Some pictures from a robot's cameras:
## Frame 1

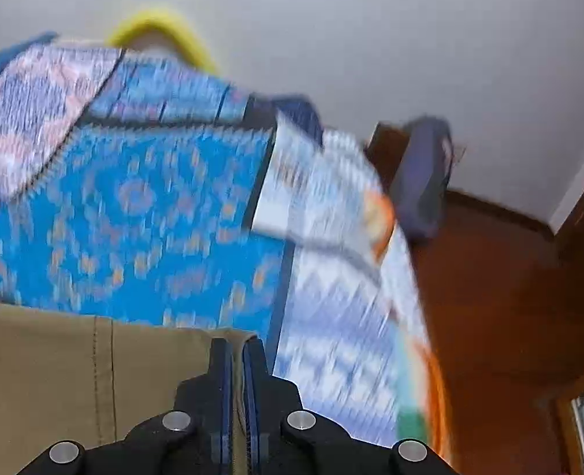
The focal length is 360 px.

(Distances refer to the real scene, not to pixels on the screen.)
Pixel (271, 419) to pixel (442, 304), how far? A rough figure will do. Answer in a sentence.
My estimate is 116 cm.
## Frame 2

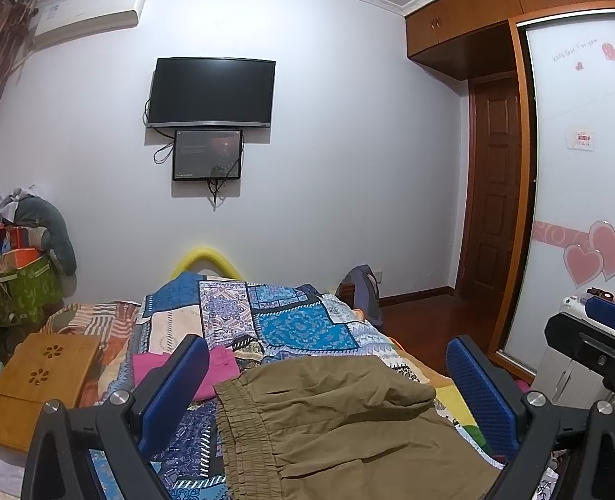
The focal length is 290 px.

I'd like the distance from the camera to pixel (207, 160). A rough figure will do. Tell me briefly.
About 148 cm from the camera.
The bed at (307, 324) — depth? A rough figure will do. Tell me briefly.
Maybe 81 cm.
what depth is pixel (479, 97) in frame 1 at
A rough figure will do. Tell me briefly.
125 cm or so.
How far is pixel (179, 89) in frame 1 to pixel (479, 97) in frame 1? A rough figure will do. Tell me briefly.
Best guess: 129 cm.
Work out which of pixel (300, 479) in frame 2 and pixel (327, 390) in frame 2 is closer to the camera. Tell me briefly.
Should be pixel (300, 479) in frame 2.
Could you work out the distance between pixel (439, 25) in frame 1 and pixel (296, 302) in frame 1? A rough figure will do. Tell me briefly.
Around 129 cm, point to point.
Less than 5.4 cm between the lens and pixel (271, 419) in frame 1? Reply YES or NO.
NO
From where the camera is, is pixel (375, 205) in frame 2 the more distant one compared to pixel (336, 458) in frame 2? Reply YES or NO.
YES
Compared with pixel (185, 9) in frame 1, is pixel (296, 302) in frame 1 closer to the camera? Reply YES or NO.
YES
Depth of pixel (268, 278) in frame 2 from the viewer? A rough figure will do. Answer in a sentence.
I'd estimate 184 cm.
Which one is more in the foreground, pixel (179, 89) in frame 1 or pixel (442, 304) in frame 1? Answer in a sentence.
Pixel (179, 89) in frame 1 sits closer.
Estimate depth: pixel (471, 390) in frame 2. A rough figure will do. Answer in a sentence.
Pixel (471, 390) in frame 2 sits about 8 cm away.
